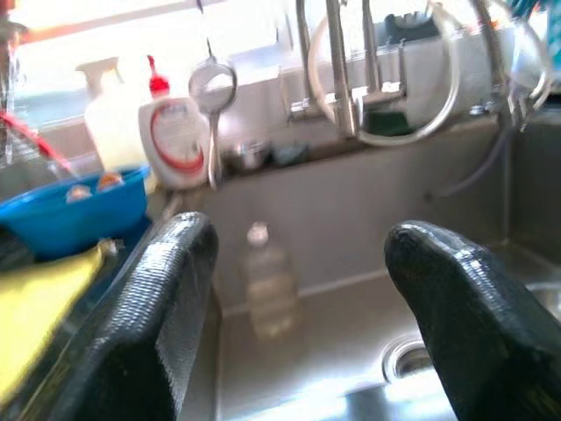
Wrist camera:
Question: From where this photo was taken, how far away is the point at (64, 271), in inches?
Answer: about 12.2 inches

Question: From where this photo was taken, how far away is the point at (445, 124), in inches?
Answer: about 21.5 inches

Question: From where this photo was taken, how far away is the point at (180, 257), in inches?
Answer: about 2.8 inches

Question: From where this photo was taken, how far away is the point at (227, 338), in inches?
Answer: about 21.0 inches

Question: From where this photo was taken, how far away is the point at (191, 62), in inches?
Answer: about 21.2 inches

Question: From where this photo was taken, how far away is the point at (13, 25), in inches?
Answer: about 16.2 inches

